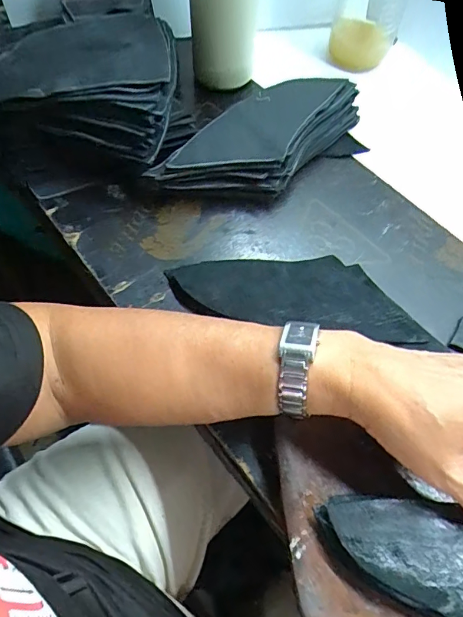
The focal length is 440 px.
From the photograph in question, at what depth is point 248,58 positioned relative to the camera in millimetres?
424

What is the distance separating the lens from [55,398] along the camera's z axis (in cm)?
28.9

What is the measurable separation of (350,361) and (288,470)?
85 millimetres

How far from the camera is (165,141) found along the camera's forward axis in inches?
14.64

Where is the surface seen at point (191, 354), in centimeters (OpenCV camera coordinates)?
(-2.4, 2.8, 26.7)

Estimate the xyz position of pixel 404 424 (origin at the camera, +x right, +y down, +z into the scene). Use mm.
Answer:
(94, 63, 239)

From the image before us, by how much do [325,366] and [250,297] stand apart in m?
0.103

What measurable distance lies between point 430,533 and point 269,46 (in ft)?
1.413

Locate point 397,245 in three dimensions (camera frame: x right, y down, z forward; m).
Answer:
(0.144, -0.054, 0.382)

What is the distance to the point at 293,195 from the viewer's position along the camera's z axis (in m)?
0.401

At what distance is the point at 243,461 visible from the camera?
0.302 m

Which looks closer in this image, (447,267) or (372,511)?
(372,511)

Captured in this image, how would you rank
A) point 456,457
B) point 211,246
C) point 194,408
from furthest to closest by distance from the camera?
1. point 211,246
2. point 194,408
3. point 456,457

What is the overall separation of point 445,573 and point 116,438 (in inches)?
10.57

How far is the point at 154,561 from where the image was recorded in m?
0.373

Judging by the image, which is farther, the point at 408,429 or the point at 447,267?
the point at 447,267

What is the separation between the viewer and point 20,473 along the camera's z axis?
400 millimetres

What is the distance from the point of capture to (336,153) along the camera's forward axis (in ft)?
1.395

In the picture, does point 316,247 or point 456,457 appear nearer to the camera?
point 456,457

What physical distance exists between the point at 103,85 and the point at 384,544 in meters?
0.367

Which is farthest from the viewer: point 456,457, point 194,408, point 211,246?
point 211,246

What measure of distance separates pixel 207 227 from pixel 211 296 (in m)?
0.072

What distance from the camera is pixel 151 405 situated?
27.4 centimetres
